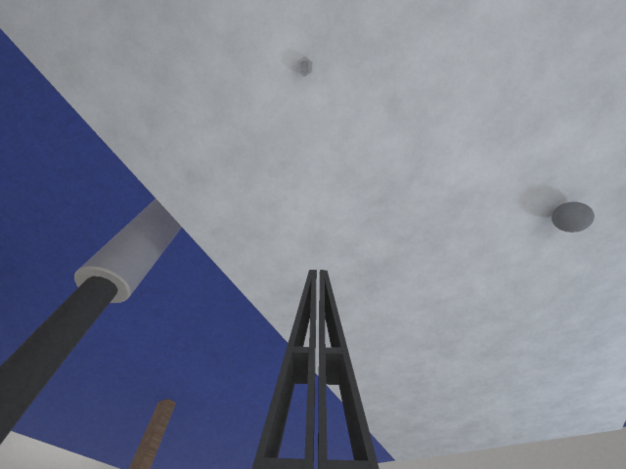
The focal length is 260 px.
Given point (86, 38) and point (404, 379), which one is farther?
point (404, 379)

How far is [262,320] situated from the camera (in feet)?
5.931

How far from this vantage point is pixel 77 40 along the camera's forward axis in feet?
0.904

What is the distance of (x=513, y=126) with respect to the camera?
0.325 m

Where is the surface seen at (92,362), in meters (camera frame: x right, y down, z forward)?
(-1.783, 1.040, 2.109)

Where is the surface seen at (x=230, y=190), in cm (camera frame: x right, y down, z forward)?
(-11.8, -6.4, 37.3)

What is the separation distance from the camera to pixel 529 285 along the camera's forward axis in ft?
1.588

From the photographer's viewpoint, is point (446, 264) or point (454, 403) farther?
point (454, 403)

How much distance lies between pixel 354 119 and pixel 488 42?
15.5 cm

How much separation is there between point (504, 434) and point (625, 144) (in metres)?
1.002

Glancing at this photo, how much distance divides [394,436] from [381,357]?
1.656 feet

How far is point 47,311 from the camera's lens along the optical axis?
5.727 feet

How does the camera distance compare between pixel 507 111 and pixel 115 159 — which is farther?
pixel 115 159

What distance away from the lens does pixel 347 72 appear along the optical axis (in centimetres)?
29.2

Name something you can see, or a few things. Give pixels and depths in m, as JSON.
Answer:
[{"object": "nut", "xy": [298, 66], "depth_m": 0.282}, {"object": "ball", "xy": [572, 217], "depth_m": 0.358}]

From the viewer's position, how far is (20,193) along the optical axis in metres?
1.257

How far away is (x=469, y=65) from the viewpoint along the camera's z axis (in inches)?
11.37

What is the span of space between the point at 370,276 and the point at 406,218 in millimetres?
128
